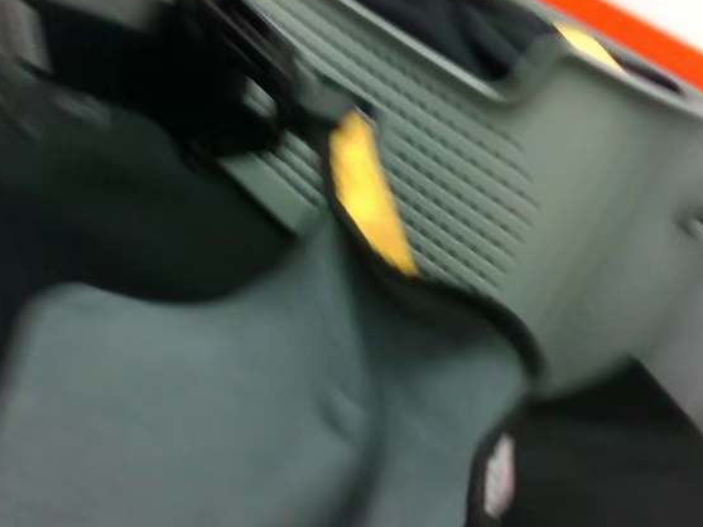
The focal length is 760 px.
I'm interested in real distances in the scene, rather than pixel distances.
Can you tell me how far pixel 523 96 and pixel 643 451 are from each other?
0.23 metres

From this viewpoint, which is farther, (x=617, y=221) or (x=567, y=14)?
(x=567, y=14)

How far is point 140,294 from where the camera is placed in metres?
0.39

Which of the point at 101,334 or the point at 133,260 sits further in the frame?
the point at 133,260

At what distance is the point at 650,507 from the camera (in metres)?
0.41

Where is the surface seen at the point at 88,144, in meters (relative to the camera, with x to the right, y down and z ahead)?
(-0.166, -0.076, 0.493)

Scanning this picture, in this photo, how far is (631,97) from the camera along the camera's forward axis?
332 mm

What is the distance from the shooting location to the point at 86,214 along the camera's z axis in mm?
428

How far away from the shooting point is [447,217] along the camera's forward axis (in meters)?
0.41

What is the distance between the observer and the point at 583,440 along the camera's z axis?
43.6 cm

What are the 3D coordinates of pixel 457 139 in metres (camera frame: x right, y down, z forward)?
(0.055, -0.065, 0.396)

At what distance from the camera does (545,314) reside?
39.3 cm

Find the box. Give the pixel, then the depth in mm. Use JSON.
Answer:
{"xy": [555, 189], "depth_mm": 368}

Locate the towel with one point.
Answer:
(188, 441)

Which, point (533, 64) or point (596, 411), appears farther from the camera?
point (596, 411)

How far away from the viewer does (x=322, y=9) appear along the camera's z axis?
44.2cm

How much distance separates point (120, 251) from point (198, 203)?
0.279 feet

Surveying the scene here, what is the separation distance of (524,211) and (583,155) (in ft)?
0.14

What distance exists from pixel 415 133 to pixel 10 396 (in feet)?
0.77
